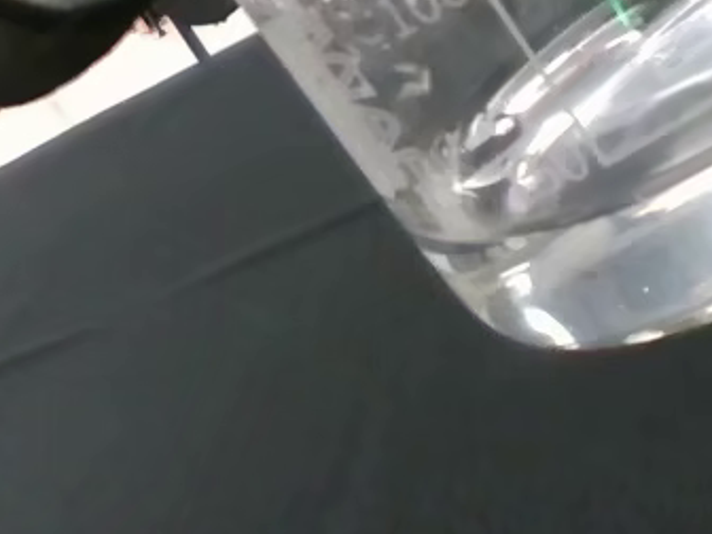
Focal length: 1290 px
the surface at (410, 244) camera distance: 0.46 m
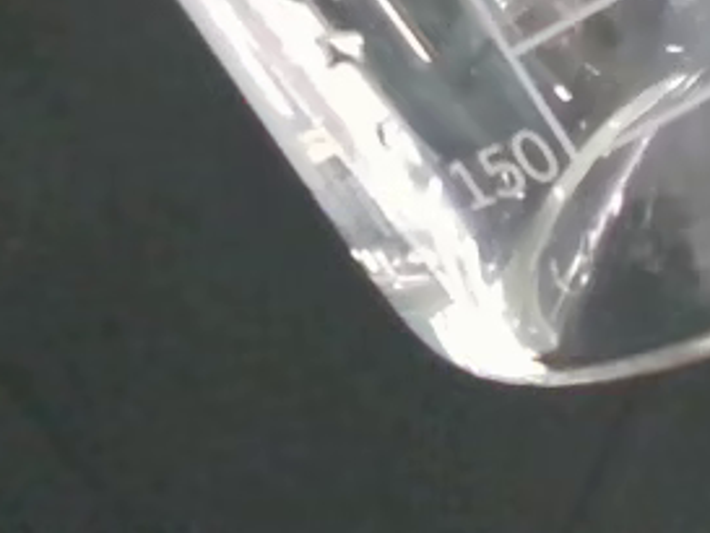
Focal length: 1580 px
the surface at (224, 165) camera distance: 0.30 m
